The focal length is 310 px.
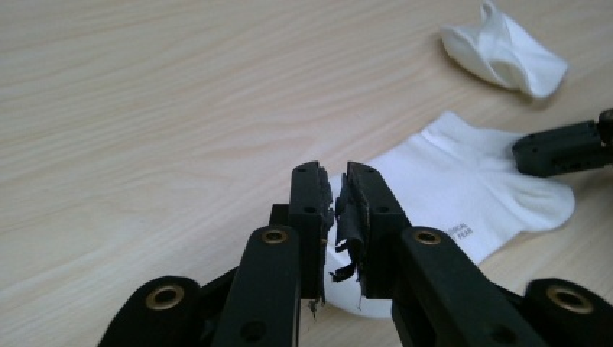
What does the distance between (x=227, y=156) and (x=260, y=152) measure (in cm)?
2.0

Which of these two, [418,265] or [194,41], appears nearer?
[418,265]

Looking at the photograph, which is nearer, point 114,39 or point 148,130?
point 148,130

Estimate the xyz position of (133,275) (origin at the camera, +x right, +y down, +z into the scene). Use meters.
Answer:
(-0.081, 0.047, 0.145)

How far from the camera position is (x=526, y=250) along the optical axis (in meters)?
0.173

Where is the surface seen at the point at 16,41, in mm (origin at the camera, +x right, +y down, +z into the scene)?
(-205, -94, 221)

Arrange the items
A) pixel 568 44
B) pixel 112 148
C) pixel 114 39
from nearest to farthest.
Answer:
pixel 112 148 < pixel 114 39 < pixel 568 44

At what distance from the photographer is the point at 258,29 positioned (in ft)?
0.846

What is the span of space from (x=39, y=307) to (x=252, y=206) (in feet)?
0.332

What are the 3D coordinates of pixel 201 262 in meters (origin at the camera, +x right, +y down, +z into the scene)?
(-0.051, 0.043, 0.152)

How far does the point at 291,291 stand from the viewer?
0.056 meters

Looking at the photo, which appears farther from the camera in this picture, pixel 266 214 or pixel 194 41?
pixel 194 41

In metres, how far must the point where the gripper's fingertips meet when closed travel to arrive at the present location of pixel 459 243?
0.094

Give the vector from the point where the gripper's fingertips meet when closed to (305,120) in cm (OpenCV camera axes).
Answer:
(-1.0, -4.3, 9.5)

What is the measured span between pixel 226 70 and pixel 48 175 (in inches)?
4.96

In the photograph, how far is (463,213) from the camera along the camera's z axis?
179 mm

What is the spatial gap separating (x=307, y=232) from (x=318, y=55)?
200 millimetres

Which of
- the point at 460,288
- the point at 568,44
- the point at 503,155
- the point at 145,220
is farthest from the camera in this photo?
the point at 568,44

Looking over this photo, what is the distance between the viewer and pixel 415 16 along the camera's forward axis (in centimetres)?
29.6

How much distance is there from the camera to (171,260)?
151mm

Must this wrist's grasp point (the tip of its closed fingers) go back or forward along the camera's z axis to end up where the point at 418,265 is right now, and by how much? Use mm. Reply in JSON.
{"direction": "back", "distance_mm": 49}

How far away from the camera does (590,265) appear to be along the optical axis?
6.79 inches

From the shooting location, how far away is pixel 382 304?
14.7 centimetres

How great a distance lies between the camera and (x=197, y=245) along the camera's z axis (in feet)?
0.513

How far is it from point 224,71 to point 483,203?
192mm

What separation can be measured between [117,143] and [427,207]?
0.606 feet

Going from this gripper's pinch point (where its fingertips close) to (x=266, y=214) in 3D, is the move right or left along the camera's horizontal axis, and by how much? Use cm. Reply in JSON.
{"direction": "left", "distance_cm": 3.1}
